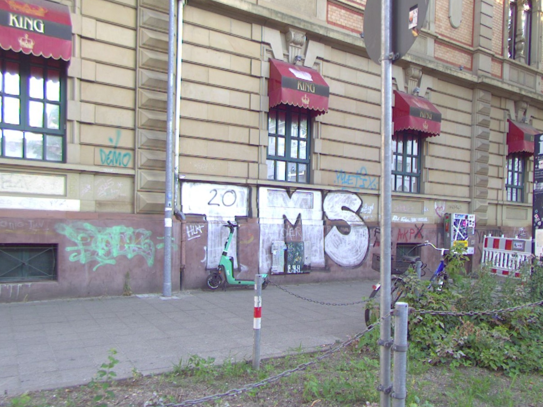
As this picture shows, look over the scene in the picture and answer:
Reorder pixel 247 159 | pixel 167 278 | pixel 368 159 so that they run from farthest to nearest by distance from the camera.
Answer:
pixel 368 159
pixel 247 159
pixel 167 278

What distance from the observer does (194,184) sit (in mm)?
8146

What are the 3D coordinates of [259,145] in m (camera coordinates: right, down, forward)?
(-0.24, -1.08, 8.81)

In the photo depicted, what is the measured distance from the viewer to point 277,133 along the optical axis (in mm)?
9263

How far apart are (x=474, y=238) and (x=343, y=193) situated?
4723mm

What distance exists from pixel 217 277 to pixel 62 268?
8.36ft

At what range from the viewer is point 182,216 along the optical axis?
7.91 meters

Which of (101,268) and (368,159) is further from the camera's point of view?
(368,159)

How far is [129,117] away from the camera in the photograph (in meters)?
7.53

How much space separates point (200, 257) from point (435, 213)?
6709mm

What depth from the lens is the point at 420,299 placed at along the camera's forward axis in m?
5.04

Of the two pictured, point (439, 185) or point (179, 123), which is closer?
point (179, 123)

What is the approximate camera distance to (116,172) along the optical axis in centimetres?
739

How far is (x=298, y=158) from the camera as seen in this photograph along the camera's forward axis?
9446mm

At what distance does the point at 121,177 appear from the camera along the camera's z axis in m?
7.43

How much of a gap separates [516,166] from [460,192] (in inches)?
118

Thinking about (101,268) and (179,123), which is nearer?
(101,268)

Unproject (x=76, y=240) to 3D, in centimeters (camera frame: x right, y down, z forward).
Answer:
(-301, 55, 686)

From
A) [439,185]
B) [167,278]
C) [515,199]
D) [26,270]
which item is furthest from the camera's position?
[515,199]

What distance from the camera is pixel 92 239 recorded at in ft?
22.9

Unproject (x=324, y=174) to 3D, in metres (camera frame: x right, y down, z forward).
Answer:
(1.15, -0.59, 9.71)

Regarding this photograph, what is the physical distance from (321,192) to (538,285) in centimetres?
482

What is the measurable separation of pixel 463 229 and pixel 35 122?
33.0 feet
